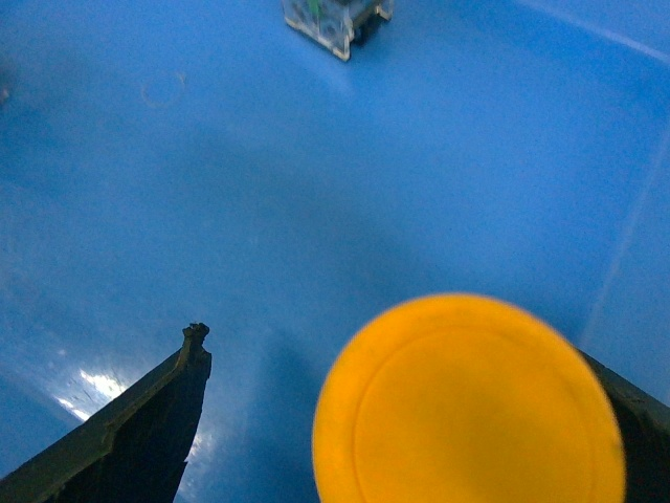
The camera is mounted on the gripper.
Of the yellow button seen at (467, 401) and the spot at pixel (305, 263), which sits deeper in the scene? The spot at pixel (305, 263) is deeper.
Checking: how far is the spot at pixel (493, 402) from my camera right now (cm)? Roughly 6.4 cm from the viewpoint.
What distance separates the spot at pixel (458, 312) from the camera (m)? 0.065 m from the camera.
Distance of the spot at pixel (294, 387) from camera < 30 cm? yes
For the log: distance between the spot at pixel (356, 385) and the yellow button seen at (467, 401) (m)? Approximately 0.017 m.
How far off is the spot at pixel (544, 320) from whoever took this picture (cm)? The depth is 12.4 cm.
